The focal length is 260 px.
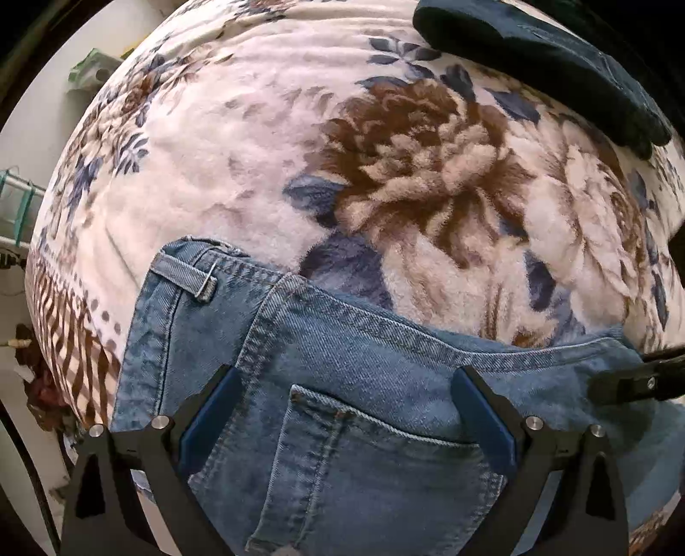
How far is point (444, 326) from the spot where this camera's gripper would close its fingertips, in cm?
5.7

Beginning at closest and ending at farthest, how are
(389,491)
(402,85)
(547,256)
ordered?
(389,491), (547,256), (402,85)

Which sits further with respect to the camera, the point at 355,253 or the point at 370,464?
the point at 355,253

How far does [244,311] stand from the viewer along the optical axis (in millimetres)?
125

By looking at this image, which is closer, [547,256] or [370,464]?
[370,464]

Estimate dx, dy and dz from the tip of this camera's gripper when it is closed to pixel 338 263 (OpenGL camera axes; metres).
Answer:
(-0.003, 0.049, -0.014)

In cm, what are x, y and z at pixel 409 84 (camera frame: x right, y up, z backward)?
(5.1, 16.2, -15.3)

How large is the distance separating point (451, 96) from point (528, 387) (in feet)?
0.685

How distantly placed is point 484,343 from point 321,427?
9.3cm

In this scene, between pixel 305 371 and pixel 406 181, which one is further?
pixel 406 181

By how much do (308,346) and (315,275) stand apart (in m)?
0.042

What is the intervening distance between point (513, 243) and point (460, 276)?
0.145 feet

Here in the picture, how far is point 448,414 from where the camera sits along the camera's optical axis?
10.6cm

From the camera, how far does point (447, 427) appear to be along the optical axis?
0.104 meters

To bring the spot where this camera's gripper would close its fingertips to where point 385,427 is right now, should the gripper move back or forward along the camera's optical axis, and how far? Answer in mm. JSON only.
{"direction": "back", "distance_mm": 22}

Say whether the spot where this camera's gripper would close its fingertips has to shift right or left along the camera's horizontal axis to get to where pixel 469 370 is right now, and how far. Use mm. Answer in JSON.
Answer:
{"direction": "right", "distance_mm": 55}

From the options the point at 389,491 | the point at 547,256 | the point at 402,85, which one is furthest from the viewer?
the point at 402,85

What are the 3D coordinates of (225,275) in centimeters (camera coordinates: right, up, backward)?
(-6.5, 0.8, -13.1)

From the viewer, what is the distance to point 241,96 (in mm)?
168

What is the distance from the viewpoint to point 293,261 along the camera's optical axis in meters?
0.147

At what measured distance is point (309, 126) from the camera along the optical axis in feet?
0.514

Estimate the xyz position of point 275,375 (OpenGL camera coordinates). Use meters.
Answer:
(-0.034, -0.042, -0.120)

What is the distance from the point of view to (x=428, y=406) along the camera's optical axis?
0.356 feet

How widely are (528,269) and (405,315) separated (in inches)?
3.34

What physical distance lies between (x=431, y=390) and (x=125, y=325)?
0.223 meters

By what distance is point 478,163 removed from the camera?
0.142 meters

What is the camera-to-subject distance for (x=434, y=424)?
0.105 meters
